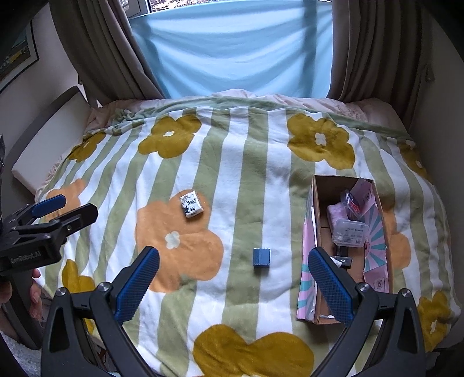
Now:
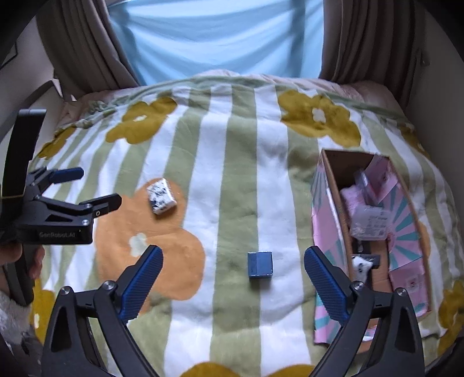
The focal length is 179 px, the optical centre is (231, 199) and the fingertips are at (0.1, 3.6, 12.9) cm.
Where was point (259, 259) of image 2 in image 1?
[261, 253]
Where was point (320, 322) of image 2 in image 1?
[301, 303]
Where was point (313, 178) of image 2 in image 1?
[308, 195]
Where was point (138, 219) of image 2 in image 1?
[172, 220]
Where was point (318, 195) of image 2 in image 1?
[309, 210]
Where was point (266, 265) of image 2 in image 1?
[265, 258]
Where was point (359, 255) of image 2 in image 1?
[335, 256]
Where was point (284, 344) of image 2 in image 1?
[274, 316]
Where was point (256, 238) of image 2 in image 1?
[261, 238]
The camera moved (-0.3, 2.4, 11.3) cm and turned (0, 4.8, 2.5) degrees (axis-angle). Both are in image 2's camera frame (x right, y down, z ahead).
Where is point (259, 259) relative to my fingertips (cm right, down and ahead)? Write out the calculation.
Same point in image 1: (261, 253)
Lens distortion: too large to triangulate
Depth: about 23.8 cm
Right of the camera: about 3.9 cm
Down from the camera: about 8.4 cm
From the fingertips = (right, down, depth) - fingertips = (3.9, 8.4, 23.8) - (0.1, 3.6, 12.9) = (3.8, 4.8, 10.9) cm
Between the fingers? no
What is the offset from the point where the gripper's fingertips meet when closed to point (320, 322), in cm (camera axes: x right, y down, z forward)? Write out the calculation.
Same point in image 1: (301, 303)
Lens distortion: too large to triangulate
Depth: about 18.3 cm
Right of the camera: about 12.5 cm
Down from the camera: about 17.3 cm
From the fingertips = (right, down, depth) - fingertips = (12.5, 17.3, 18.3) - (0.1, 3.6, 12.9) = (12.4, 13.7, 5.4) cm
Between the fingers? no
